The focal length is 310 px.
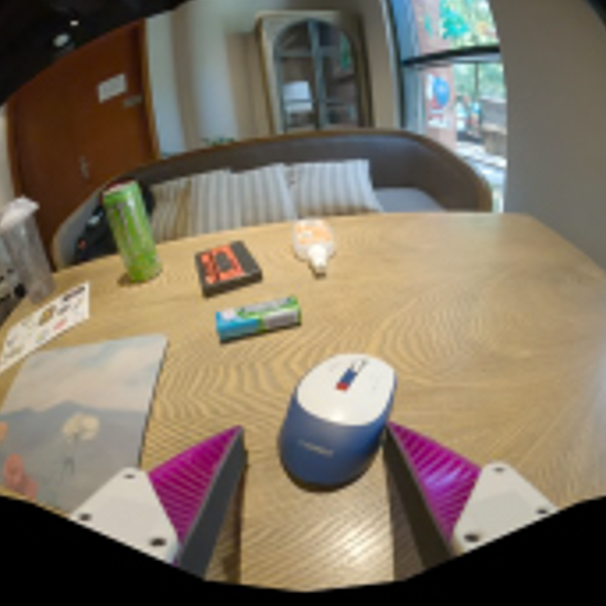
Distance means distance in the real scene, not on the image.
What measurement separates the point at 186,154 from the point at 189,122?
141.2 cm

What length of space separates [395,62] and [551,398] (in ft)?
7.91

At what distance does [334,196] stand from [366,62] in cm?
189.6

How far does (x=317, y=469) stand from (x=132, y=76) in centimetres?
339.3

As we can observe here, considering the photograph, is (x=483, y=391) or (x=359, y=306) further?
(x=359, y=306)

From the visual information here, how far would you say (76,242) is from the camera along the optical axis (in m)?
1.11

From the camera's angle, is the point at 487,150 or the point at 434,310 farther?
the point at 487,150

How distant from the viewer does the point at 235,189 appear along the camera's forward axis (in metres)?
1.19

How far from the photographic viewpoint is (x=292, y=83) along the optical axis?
6.531 feet

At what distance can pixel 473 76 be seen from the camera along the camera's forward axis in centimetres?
116.5

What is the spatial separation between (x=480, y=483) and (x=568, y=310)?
338 mm

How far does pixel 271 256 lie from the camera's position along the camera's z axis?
45.2 centimetres

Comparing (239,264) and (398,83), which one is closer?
(239,264)

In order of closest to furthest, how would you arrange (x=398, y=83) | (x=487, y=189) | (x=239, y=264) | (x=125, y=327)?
(x=125, y=327) < (x=239, y=264) < (x=487, y=189) < (x=398, y=83)

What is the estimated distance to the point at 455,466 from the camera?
0.329 ft

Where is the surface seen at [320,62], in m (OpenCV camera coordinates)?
(0.138, -1.956, 1.933)

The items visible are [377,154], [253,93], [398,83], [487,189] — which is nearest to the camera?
[487,189]

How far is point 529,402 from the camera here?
196 millimetres

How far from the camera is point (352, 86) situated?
7.280ft

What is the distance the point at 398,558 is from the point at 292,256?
15.39 inches

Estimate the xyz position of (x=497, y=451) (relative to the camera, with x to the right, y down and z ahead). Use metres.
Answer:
(0.139, 0.105, 0.169)

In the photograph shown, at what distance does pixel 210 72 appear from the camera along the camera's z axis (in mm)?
2092

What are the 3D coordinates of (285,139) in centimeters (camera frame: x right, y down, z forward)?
(-8.3, -75.8, 130.1)
